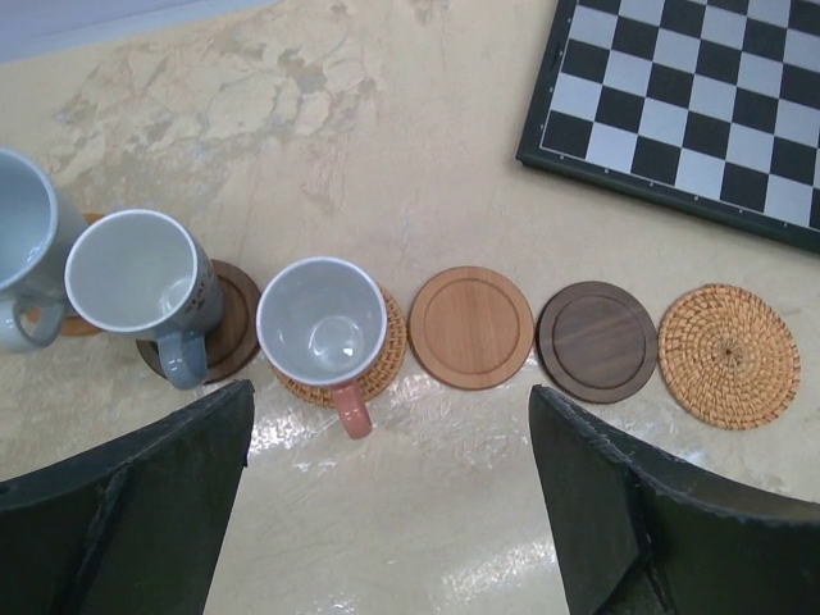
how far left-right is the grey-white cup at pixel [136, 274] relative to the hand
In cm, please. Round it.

16 centimeters to the left.

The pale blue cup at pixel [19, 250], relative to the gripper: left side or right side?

Left.

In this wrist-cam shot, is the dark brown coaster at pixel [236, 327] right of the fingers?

No.

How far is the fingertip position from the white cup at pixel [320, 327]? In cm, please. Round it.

Approx. 20 centimeters.

